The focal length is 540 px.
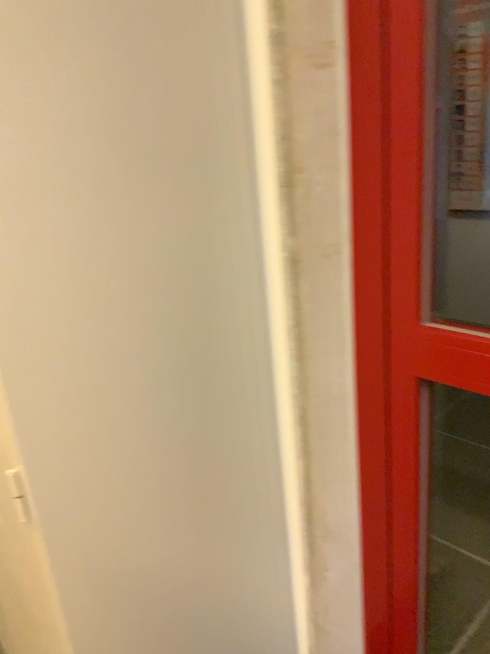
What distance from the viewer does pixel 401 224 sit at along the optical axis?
2.95 feet

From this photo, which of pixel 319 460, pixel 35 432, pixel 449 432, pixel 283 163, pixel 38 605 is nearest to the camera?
pixel 35 432

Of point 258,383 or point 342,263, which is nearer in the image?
point 342,263

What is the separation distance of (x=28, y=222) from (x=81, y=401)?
0.91 feet

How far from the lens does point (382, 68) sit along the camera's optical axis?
0.82 meters

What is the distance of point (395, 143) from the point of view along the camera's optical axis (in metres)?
0.85

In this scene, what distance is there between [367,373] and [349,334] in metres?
0.08

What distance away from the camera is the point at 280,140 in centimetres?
91

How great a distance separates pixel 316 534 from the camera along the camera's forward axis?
117cm

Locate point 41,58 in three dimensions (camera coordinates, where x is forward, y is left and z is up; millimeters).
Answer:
(711, 266, 342)

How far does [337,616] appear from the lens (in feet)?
4.16

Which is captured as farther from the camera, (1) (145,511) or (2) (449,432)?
(2) (449,432)

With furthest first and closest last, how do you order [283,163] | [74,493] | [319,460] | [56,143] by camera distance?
1. [319,460]
2. [283,163]
3. [74,493]
4. [56,143]

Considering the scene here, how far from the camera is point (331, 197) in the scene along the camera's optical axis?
967 millimetres

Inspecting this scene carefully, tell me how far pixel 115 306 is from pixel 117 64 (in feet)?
1.15

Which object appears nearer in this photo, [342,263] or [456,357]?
[456,357]

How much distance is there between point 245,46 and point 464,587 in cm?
170

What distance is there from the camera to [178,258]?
877mm

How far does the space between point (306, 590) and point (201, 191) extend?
2.98 ft

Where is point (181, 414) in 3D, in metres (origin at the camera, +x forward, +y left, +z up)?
(0.96, 0.11, -0.17)

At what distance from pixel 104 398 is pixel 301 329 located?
383 mm

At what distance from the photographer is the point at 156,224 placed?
2.85ft

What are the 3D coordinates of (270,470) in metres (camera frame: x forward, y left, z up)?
(1.17, -0.06, -0.33)
